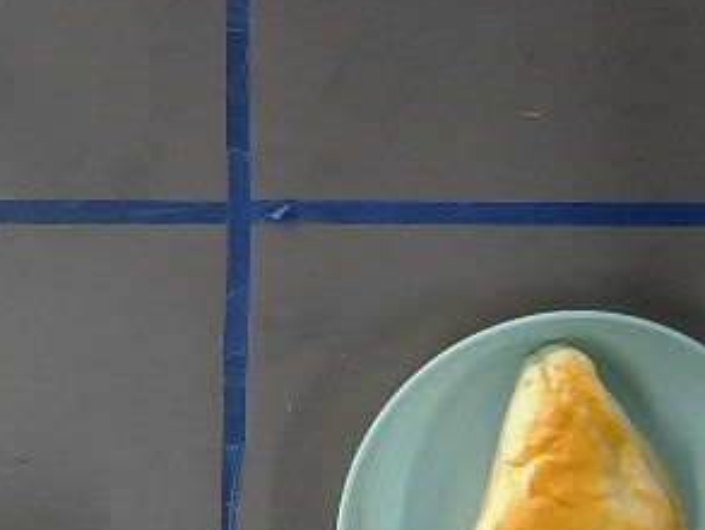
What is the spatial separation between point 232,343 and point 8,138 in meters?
0.129

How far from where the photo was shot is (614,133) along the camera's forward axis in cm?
48.8

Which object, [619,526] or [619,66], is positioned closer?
[619,526]

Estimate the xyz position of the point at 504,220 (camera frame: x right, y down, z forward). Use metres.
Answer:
(0.064, -0.019, 0.486)

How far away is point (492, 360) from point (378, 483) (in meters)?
0.071

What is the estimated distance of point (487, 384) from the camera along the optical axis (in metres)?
0.480

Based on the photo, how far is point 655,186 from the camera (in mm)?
492

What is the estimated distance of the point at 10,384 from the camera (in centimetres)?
46.6

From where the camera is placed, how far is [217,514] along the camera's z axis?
482mm

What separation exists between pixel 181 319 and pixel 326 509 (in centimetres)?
10.5

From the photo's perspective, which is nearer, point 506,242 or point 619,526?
point 619,526

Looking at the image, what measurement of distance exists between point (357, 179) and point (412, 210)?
27 mm

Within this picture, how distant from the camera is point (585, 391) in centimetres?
45.9

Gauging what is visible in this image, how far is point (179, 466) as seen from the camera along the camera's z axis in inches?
18.82

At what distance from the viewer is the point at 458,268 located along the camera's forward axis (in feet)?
1.591

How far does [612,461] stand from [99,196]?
236 millimetres

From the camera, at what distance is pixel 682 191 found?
1.621ft

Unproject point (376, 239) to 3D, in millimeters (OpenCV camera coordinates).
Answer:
(10, -11, 480)

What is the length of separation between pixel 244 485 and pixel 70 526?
0.256 feet

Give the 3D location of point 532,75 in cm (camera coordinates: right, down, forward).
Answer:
(7.5, -7.9, 48.1)
